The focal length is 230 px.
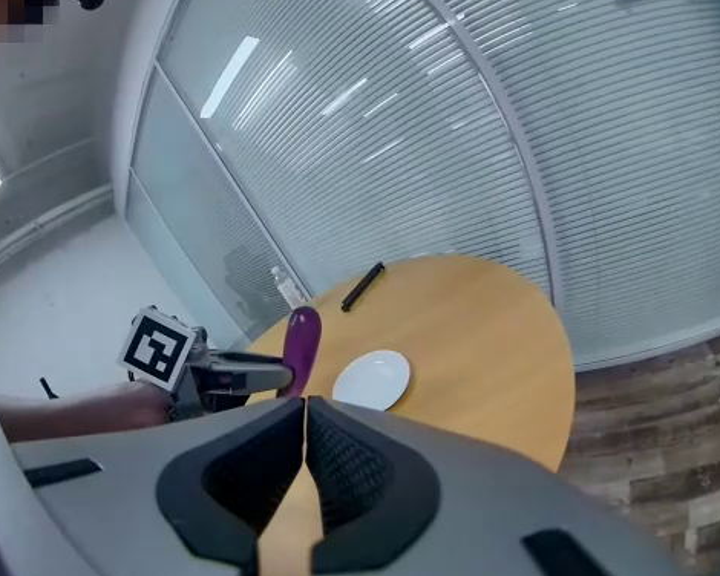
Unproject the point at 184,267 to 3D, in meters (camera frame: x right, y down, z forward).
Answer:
(-1.587, -0.193, 1.731)

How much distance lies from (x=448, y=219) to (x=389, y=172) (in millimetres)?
252

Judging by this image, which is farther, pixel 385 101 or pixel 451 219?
pixel 451 219

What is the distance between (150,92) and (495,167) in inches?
73.67

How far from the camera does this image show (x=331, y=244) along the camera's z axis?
3.314 ft

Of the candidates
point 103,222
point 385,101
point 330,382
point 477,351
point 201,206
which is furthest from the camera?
point 103,222

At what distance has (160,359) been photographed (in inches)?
6.55

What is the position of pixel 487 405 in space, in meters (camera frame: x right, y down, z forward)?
(0.179, 0.156, 0.289)

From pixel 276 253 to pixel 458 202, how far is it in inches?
34.97

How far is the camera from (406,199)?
0.79 m

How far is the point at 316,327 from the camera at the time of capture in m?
0.29

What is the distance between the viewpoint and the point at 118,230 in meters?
1.79

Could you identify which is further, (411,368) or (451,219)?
(451,219)

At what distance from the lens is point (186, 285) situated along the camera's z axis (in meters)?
1.94

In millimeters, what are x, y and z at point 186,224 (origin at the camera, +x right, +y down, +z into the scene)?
(-1260, -481, 1370)

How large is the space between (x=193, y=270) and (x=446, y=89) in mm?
2088

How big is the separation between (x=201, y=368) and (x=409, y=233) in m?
0.79

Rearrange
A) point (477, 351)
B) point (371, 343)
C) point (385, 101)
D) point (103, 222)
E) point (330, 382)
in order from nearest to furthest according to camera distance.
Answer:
point (477, 351) → point (330, 382) → point (371, 343) → point (385, 101) → point (103, 222)

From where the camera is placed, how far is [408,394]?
1.210ft

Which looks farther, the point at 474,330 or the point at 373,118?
the point at 373,118

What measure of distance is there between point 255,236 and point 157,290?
204.5cm

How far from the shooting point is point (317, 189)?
880mm

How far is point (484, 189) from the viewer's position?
2.212 feet
